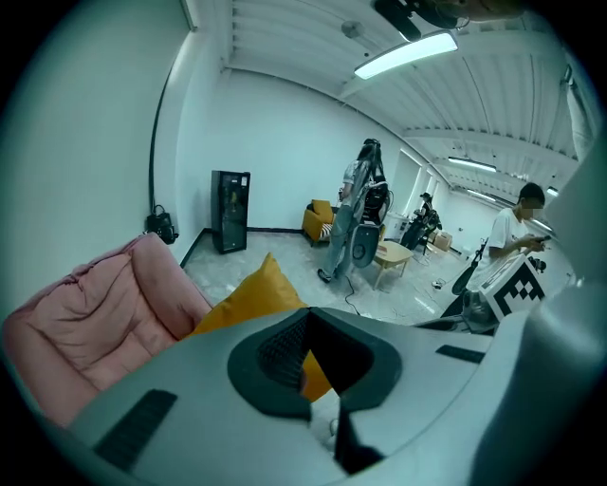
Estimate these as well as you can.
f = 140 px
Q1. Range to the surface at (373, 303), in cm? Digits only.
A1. 144.6

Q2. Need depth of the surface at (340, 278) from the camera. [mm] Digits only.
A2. 1752

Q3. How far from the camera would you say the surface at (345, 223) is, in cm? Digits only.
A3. 145.1

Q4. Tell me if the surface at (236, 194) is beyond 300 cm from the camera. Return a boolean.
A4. false

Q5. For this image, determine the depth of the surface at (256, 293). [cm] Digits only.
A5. 31.5

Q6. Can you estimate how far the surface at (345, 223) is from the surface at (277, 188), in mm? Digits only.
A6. 1475

